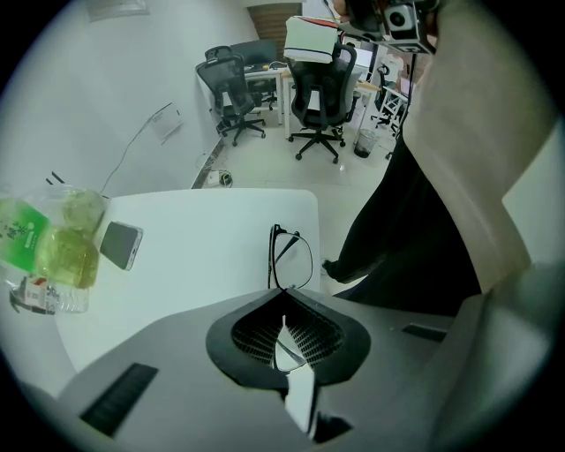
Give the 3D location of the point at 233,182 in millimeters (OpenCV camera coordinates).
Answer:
(-491, -419, 1256)

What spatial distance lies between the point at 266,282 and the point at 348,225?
3.417ft

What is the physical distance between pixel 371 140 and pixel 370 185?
1.746ft

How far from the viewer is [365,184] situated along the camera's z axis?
120.0 centimetres

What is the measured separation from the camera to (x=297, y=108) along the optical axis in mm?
939

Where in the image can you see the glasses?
[290, 256]

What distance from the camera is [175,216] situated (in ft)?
0.579

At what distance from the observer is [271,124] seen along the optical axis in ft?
5.746

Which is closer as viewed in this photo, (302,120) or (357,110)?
(302,120)

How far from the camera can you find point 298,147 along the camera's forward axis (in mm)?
1451

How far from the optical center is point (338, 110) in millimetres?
859

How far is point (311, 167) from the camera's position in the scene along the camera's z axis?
1305mm

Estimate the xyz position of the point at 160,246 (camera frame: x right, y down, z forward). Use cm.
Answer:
(-18.1, 3.4, 15.5)

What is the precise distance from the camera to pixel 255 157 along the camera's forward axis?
4.606ft

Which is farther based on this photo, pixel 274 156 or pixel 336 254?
pixel 274 156

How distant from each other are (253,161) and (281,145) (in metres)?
0.425

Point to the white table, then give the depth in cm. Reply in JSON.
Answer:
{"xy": [203, 252], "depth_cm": 15.2}

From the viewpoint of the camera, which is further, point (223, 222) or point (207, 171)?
point (207, 171)

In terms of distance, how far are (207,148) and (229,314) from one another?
5.620ft
